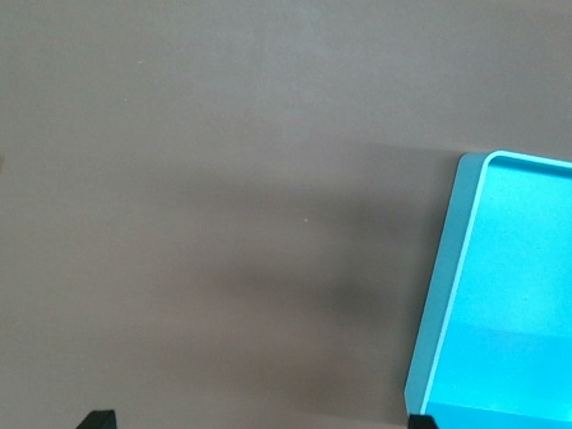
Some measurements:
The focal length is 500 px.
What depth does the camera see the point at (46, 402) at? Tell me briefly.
Around 607 mm.
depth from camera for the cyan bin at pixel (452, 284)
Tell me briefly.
Its depth is about 462 mm.
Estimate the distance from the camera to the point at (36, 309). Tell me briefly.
Looks like 582 mm.
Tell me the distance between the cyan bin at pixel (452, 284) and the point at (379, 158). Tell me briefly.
Roughly 153 mm in a straight line.
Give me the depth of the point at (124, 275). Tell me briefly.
Maybe 568 mm.
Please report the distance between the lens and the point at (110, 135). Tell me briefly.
537 mm from the camera.
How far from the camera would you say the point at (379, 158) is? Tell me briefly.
Around 528 mm.
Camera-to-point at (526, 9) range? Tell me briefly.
Maybe 493 mm.
